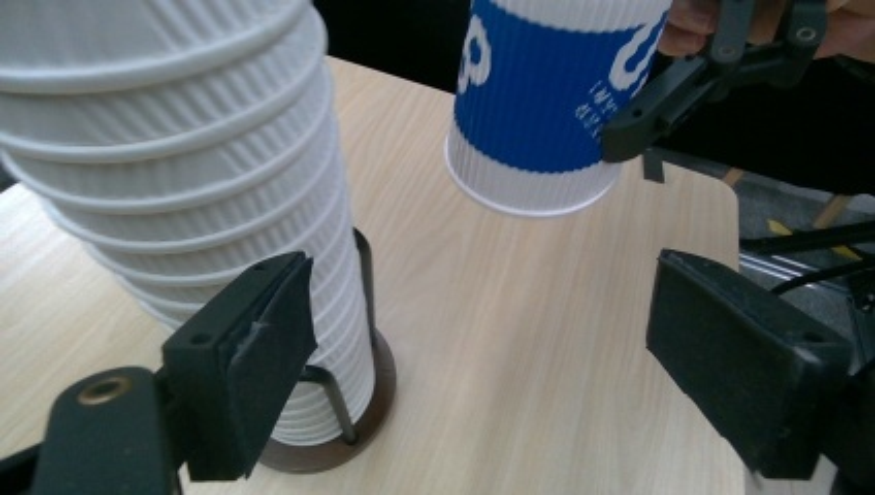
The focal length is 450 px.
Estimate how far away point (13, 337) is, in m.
0.300
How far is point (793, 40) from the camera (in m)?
0.142
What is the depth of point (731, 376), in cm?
6.9
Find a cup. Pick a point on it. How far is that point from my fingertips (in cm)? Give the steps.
Where the fingertips would meet: at (476, 277), depth ≈ 11.4 cm
Cup: at (558, 56), depth ≈ 12.9 cm
Ahead = object depth − fingertip depth = 12.9 − 11.4 = 1.5 cm
Right of the fingertips ≈ 2.5 cm
Down from the fingertips ≈ -6.3 cm
Distance = √(ahead² + right² + down²) = √(1.5² + 2.5² + (-6.3)²) = 6.9 cm
